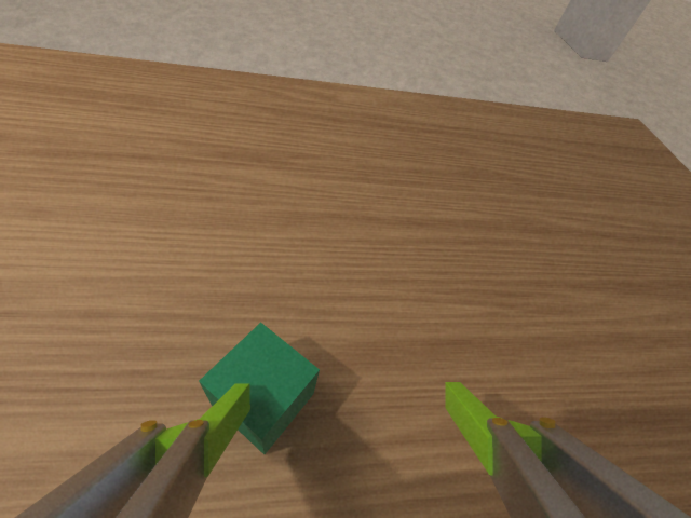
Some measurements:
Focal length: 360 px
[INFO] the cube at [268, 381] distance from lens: 16.8 centimeters
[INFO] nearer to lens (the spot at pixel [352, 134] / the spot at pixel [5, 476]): The spot at pixel [5, 476]
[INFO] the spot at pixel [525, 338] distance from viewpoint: 25.1 centimeters
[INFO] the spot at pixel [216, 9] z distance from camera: 200.5 centimeters
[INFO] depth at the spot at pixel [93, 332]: 20.9 centimeters
